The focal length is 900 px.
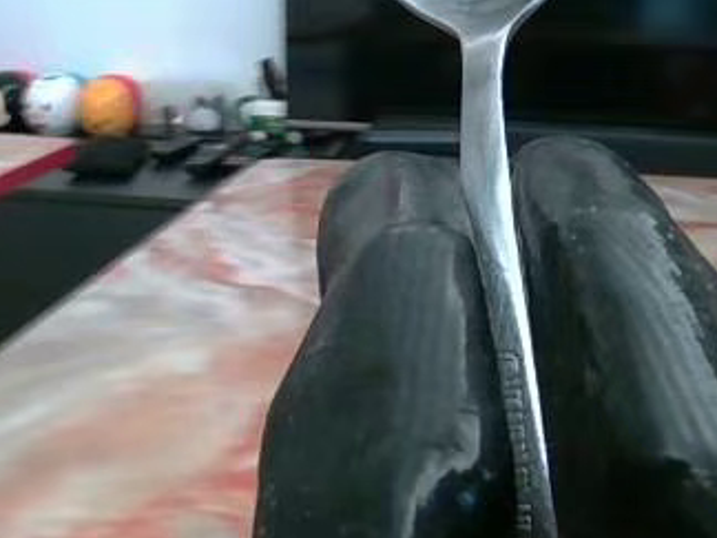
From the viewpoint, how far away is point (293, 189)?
77.4cm

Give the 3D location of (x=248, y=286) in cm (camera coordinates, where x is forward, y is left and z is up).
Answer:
(55.6, 6.7, -1.1)

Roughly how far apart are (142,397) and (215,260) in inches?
7.36

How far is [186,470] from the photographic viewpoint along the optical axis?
0.37 m

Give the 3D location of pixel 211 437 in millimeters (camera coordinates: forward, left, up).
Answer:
(397, 64, -73)

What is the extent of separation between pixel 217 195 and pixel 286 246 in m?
0.15

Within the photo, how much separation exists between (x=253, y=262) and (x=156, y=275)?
64 millimetres

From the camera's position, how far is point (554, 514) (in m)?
0.07

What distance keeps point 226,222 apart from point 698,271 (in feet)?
2.06

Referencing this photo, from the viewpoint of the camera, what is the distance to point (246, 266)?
59.0cm

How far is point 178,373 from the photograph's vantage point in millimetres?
452

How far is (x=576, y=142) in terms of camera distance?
0.10 meters

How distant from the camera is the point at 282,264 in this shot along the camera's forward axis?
594 mm

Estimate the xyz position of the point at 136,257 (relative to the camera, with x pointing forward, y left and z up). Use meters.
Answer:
(0.608, 0.150, 0.008)

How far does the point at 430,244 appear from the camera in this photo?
76 millimetres

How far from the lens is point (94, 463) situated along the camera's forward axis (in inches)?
14.88
